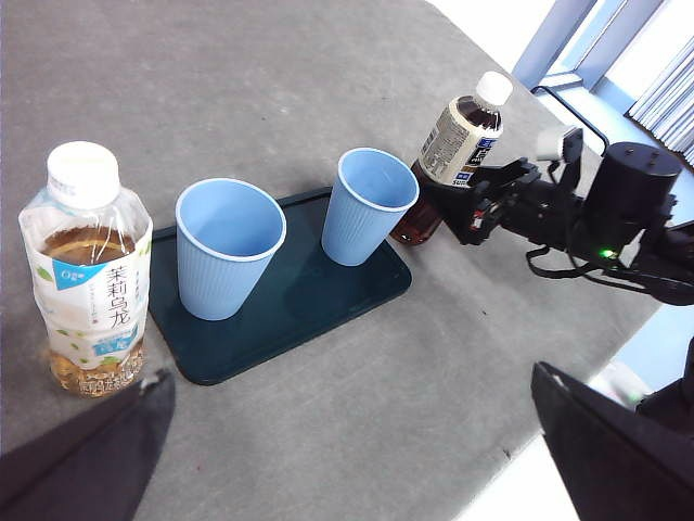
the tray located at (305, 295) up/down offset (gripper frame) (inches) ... down: 5.5
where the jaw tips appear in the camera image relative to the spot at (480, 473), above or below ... above
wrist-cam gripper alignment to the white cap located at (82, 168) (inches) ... left: 5.2, up: 1.1
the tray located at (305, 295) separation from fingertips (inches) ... 15.4
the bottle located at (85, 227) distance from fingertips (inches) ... 8.0
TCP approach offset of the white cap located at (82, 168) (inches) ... 5.3
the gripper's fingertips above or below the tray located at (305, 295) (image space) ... below
